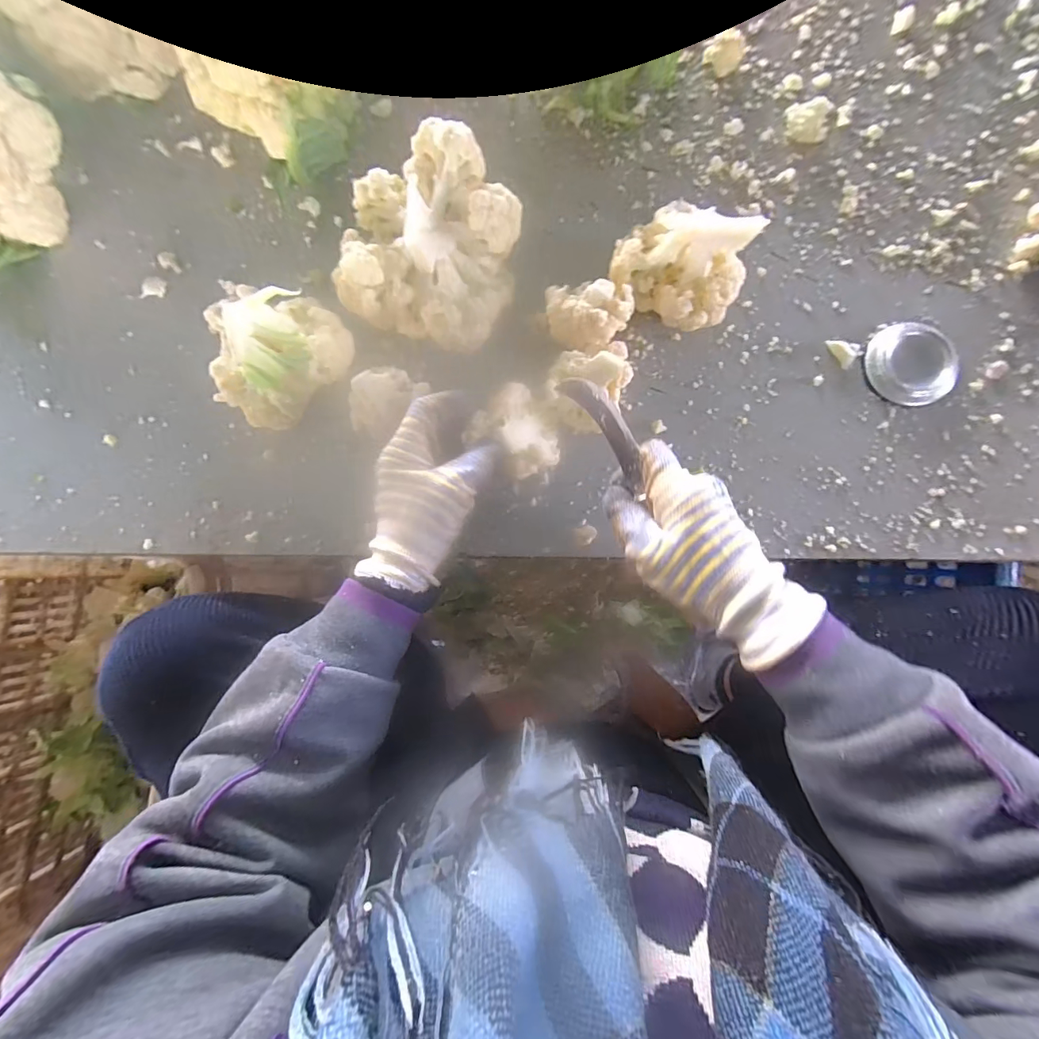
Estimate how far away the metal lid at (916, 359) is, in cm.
33.1
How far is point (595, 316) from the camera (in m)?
0.317
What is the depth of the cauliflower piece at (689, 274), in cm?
32.1
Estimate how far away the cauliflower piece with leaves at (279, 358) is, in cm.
33.0
